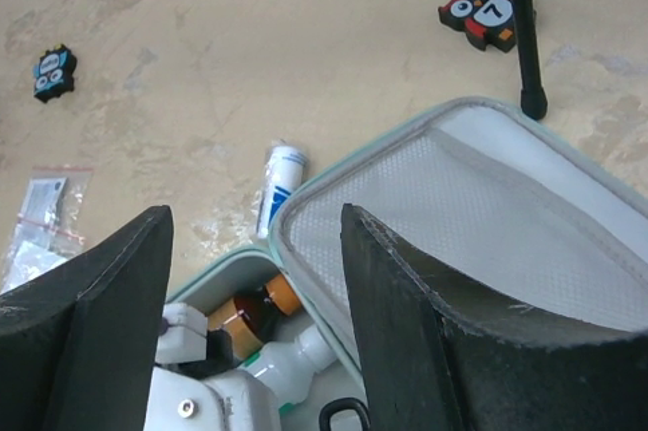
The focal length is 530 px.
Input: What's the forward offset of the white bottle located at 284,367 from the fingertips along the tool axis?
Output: I'd say 0.036 m.
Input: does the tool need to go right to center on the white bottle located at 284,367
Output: yes
